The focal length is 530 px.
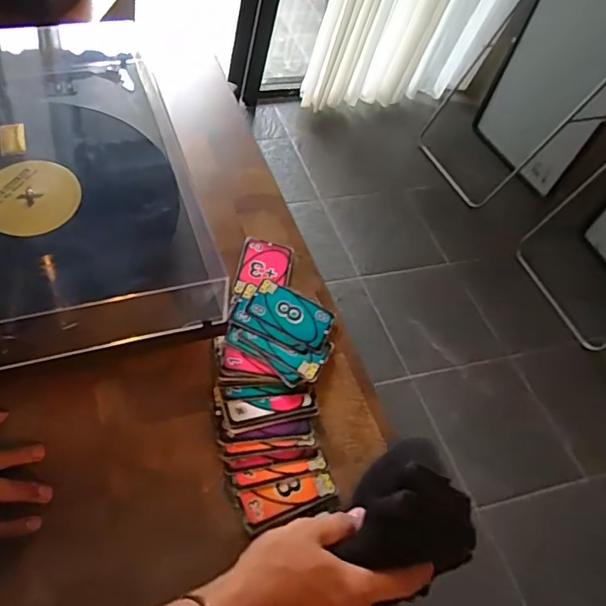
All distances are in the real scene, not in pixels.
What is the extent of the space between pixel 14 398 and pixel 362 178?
1.53 meters

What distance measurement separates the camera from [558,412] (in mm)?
1611

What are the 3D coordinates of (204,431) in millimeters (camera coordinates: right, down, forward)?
(-95, 110, 497)

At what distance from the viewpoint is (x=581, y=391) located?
1.63 m

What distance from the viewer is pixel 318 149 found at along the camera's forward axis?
186.3 cm

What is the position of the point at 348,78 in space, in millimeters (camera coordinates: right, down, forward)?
(163, -864, 1958)

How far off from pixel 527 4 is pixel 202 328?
68.72 inches

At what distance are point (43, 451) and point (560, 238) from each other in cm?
180.0

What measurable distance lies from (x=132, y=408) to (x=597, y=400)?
4.712 feet

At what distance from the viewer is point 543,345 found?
1.68 metres

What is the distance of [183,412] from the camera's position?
1.642ft

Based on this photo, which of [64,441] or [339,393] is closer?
[64,441]

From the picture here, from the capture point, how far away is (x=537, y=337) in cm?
169.1

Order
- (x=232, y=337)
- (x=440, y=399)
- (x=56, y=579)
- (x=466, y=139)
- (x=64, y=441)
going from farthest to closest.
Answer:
(x=466, y=139) → (x=440, y=399) → (x=232, y=337) → (x=64, y=441) → (x=56, y=579)

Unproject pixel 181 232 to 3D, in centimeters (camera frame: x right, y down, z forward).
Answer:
(-13.0, -7.5, 53.3)

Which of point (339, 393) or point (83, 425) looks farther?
point (339, 393)

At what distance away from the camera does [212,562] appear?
453 millimetres

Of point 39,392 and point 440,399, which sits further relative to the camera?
point 440,399

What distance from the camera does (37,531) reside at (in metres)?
0.42

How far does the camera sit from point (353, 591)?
1.406 feet

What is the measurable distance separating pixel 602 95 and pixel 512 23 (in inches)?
18.46

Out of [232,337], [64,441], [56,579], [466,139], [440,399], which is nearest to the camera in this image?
[56,579]

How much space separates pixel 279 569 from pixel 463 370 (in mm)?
1168
